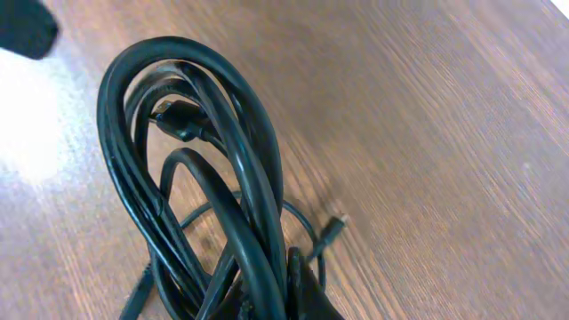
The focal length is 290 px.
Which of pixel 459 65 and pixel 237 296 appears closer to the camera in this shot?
pixel 237 296

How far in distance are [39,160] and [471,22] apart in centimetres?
45.8

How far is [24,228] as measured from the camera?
8.48 inches

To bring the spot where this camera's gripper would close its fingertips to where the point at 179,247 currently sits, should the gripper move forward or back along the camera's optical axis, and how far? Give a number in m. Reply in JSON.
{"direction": "forward", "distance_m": 0.026}

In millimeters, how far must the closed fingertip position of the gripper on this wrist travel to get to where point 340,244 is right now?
157

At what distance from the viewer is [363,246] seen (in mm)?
241

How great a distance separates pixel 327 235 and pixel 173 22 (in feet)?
0.818

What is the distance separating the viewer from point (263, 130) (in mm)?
94

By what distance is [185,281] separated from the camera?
12.0 centimetres

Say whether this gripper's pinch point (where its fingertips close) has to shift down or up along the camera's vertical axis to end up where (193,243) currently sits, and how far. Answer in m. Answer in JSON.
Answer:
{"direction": "down", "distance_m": 0.032}

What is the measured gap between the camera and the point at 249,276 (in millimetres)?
66

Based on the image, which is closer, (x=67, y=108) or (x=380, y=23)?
(x=67, y=108)

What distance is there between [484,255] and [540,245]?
0.191 feet

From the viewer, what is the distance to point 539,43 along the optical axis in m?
0.336

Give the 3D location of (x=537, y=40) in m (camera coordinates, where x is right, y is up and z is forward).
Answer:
(0.300, 0.139, 0.336)

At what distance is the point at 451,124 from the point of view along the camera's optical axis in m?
0.287

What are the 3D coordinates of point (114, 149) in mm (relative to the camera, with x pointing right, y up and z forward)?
(-69, 4, 118)

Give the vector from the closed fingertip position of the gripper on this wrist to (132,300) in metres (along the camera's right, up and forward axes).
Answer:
(-0.107, -0.068, 0.111)

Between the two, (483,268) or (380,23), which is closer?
(483,268)

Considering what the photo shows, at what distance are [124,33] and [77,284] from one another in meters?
0.221

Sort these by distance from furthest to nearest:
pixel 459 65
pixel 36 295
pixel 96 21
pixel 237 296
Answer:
pixel 459 65 → pixel 96 21 → pixel 36 295 → pixel 237 296

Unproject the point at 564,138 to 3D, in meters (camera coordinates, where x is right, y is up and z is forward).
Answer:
(0.295, 0.022, 0.299)

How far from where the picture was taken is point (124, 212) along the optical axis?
227mm

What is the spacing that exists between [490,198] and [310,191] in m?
0.172

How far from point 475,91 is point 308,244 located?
0.241 m

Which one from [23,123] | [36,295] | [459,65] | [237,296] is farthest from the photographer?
[459,65]

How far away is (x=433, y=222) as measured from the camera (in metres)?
0.255
